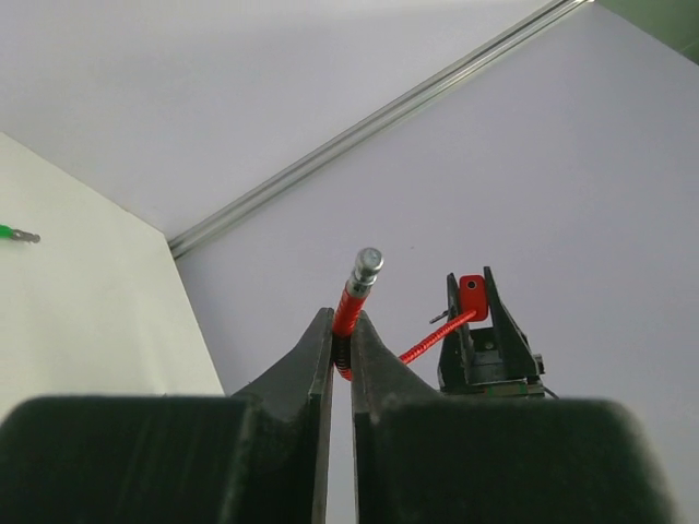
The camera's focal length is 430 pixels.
Q1. Depth to the surface at column 510, row 259, please. Answer in cm.
A1. 68.1 cm

Q2. I need to know which of the surface at column 449, row 203 and the surface at column 79, row 115 is farther from the camera.
A2. The surface at column 449, row 203

Q3. Which sits closer to the camera, the surface at column 615, row 261 or the surface at column 40, row 301, in this frame?
A3. The surface at column 40, row 301

